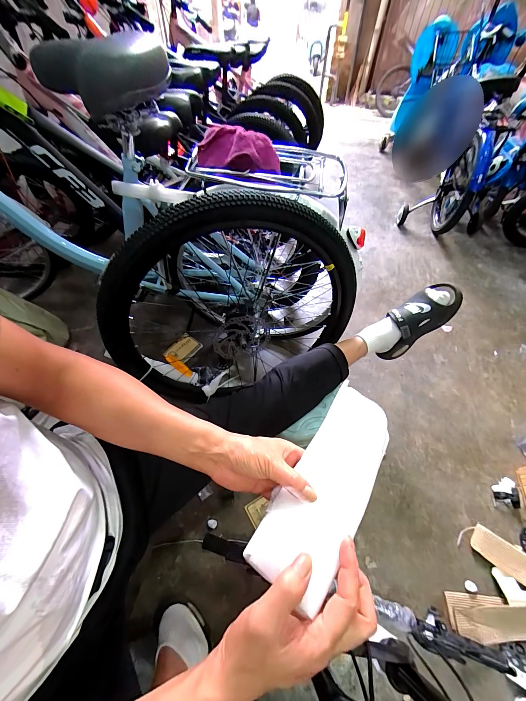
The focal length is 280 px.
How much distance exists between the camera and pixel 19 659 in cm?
22.7

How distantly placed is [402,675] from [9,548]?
519 mm

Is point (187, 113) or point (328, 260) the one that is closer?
point (328, 260)

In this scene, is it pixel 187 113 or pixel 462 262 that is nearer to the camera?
pixel 187 113

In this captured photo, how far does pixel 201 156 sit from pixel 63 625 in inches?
30.81

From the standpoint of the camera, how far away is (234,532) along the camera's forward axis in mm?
720

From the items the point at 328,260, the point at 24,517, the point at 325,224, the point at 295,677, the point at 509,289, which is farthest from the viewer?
the point at 509,289

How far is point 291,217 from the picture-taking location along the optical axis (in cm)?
54.2

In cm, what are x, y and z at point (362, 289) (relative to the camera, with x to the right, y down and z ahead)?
(47.8, -29.0, 134.9)

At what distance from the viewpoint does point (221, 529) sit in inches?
28.54

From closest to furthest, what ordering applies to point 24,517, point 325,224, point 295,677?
point 295,677 → point 24,517 → point 325,224

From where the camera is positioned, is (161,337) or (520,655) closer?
(520,655)

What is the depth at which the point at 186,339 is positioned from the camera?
1096 mm

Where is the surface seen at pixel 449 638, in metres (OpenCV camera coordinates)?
(0.376, 0.583, 0.533)

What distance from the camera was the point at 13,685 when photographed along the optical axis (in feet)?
0.733

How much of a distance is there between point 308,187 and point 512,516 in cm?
102.2

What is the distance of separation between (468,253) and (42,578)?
2.064 metres

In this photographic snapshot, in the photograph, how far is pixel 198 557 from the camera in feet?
2.262

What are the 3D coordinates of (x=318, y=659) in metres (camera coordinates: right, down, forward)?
(0.044, 0.247, 0.209)

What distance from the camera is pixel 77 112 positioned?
36.32 inches

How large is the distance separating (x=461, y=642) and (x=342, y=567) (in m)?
0.582

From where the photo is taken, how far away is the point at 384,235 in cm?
161.0

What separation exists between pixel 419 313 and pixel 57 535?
0.835 meters
